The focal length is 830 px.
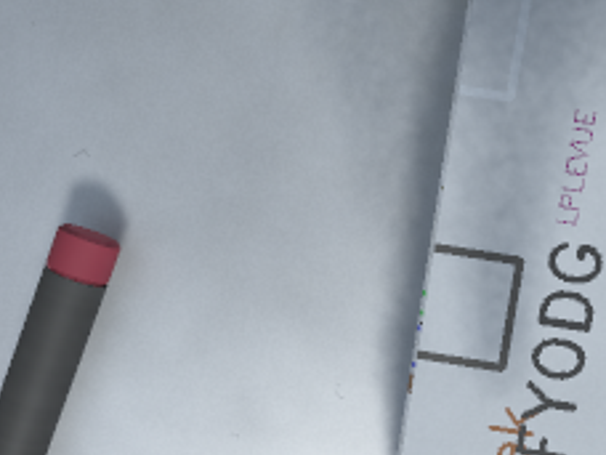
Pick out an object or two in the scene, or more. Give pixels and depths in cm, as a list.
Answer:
- marker (27, 411): 18.8 cm

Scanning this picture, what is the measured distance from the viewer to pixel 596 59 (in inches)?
5.63

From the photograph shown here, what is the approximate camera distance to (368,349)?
0.189 meters

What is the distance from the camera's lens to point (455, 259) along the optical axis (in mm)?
146

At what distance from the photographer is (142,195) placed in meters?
0.198

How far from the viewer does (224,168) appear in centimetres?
19.5

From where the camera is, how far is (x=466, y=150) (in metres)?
0.146

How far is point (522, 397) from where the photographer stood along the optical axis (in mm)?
144
